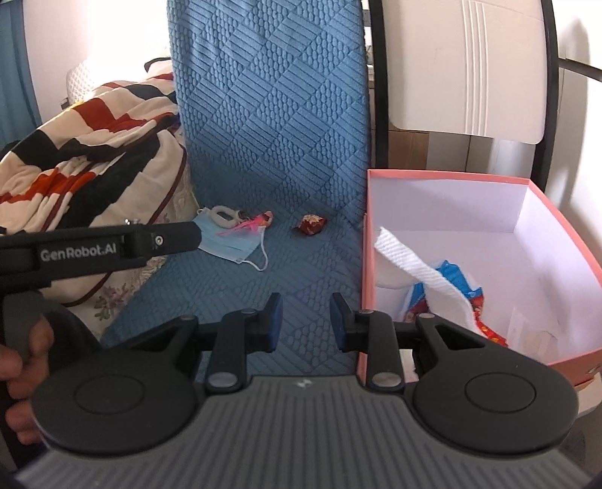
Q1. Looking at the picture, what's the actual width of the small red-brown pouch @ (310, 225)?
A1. Approximately 4.0cm

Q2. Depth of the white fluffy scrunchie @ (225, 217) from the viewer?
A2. Approximately 55.9cm

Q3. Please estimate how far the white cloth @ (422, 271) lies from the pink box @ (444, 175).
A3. Approximately 24.0cm

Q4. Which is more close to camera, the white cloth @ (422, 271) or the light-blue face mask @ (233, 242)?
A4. The white cloth

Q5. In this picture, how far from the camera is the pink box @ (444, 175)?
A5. Approximately 40.0cm

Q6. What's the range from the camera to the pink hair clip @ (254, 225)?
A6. Approximately 50.4cm

